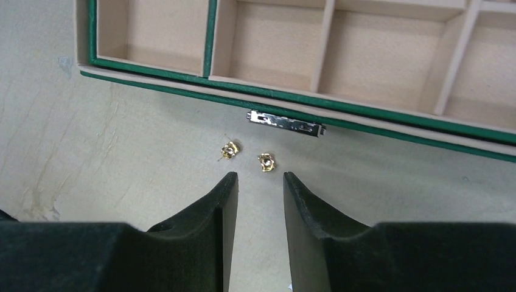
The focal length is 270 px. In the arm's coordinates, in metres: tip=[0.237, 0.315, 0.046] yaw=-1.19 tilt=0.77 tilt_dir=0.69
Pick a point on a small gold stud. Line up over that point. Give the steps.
Small gold stud: at (266, 158)
Going straight down, the gripper lands at: (274, 164)
Error right in the image ~ -0.006 m
Error up in the image ~ 0.004 m
Image right, in the arm's axes = (cos(yaw), sin(yaw)) = (cos(-1.19), sin(-1.19)) = (0.372, -0.928)
Image up, in the arm's axes = (-sin(yaw), cos(yaw)) = (0.928, 0.372)
Move = error right * image right + error up * image up = -0.006 * (0.372, -0.928) + 0.004 * (0.928, 0.372) = (0.001, 0.007) m
New position = tip + move = (0.237, 0.315) + (0.001, 0.007) = (0.238, 0.322) m
Length of the move = sqrt(0.001**2 + 0.007**2) = 0.007 m
Lined up before the move (within 0.02 m)? 0.007 < 0.02, so yes
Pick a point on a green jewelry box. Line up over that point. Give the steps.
Green jewelry box: at (391, 68)
Going straight down, the gripper lands at: (274, 164)
Error right in the image ~ 0.063 m
Error up in the image ~ 0.057 m
Image right, in the arm's axes = (cos(yaw), sin(yaw)) = (cos(-1.19), sin(-1.19)) = (0.372, -0.928)
Image up, in the arm's axes = (-sin(yaw), cos(yaw)) = (0.928, 0.372)
Move = error right * image right + error up * image up = 0.063 * (0.372, -0.928) + 0.057 * (0.928, 0.372) = (0.076, -0.037) m
New position = tip + move = (0.237, 0.315) + (0.076, -0.037) = (0.313, 0.278) m
Length of the move = sqrt(0.076**2 + (-0.037)**2) = 0.085 m
Lined up before the move (within 0.02 m)? 0.085 >= 0.02, so no
